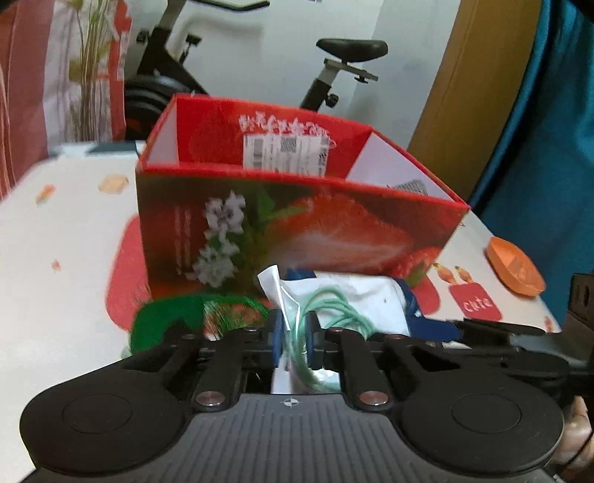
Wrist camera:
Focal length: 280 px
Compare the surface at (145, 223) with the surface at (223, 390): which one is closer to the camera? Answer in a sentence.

Out of the surface at (145, 223) and the surface at (223, 390), closest to the camera is the surface at (223, 390).

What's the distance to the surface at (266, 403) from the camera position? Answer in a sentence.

The surface at (266, 403) sits 5.7 centimeters from the camera.

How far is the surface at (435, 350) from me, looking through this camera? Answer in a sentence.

The camera depth at the surface at (435, 350) is 8.0 centimeters.

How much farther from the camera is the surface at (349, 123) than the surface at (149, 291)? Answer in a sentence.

The distance from the camera to the surface at (349, 123) minus the distance to the surface at (149, 291) comes out to 15.7 centimeters.

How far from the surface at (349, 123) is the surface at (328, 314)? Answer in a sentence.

Measured in 3D, the distance from the surface at (328, 314) to the surface at (349, 123) is 32.1 centimeters.

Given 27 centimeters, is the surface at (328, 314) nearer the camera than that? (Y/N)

Y

